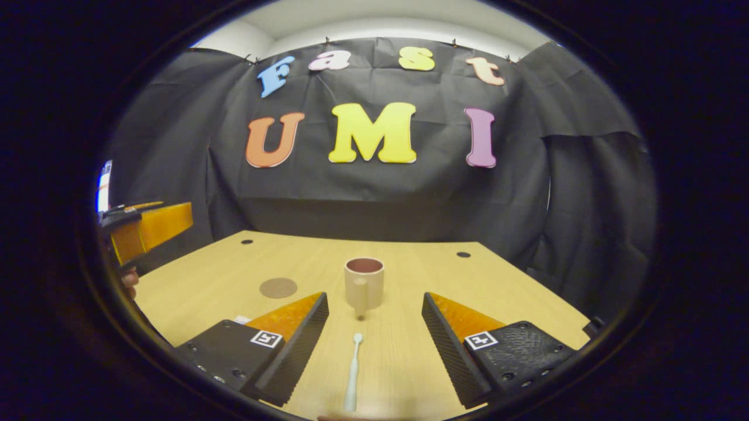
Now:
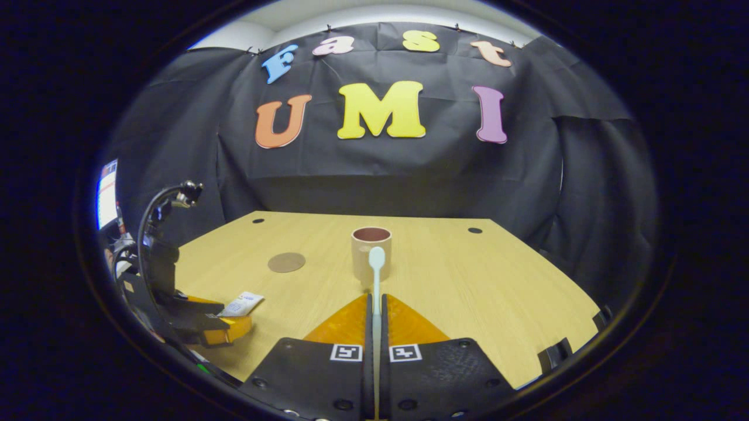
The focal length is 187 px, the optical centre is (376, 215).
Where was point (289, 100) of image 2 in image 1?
[281, 118]
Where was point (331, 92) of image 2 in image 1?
[324, 112]
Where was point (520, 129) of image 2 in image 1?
[509, 151]
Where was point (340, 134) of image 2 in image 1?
[332, 157]
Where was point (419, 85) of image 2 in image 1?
[412, 108]
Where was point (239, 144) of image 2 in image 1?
[229, 159]
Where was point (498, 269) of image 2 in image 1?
[487, 292]
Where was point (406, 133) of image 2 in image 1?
[397, 158]
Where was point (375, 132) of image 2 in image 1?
[367, 156]
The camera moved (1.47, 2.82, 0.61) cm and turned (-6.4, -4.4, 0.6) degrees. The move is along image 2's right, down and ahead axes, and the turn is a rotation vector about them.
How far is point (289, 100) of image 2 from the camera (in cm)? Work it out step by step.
Match in image 1: (281, 118)
Lens distortion: too large to triangulate
Depth ≈ 67.0 cm
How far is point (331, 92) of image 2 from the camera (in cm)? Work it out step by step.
Match in image 1: (324, 112)
Lens distortion: too large to triangulate
Depth ≈ 65.7 cm
